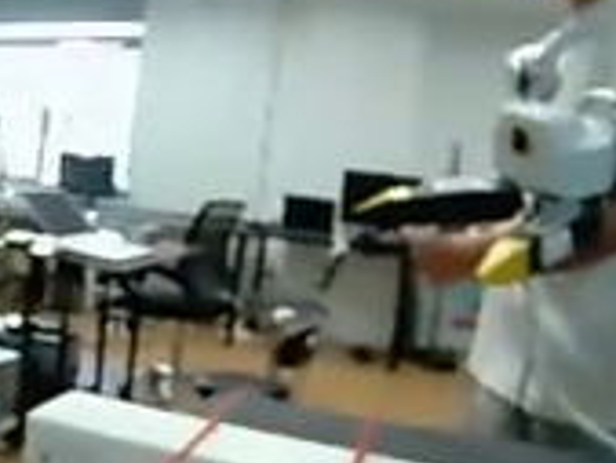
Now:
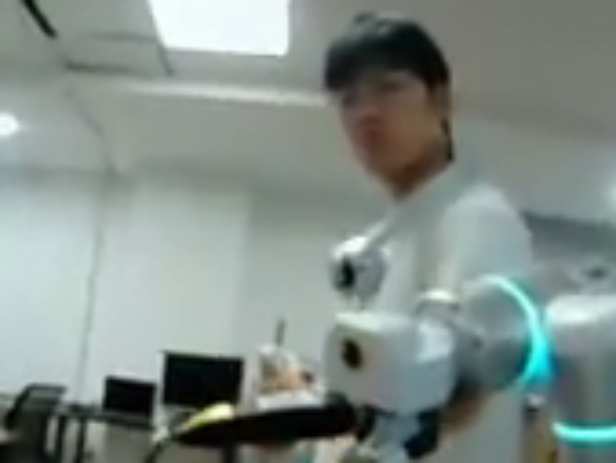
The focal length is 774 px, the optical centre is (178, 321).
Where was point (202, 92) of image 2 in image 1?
out of view
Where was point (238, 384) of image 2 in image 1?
[416, 205]
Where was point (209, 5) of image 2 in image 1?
out of view
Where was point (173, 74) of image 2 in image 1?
out of view
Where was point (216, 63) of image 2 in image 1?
out of view
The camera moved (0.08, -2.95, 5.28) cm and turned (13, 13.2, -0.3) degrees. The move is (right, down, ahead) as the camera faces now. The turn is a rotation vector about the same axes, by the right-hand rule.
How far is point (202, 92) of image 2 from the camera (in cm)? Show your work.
In image 1: out of view, so can't triangulate
Estimated depth ≈ 394.5 cm
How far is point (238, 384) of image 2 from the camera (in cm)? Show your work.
In image 1: (416, 205)
Lens distortion: too large to triangulate
Estimated depth ≈ 482.4 cm
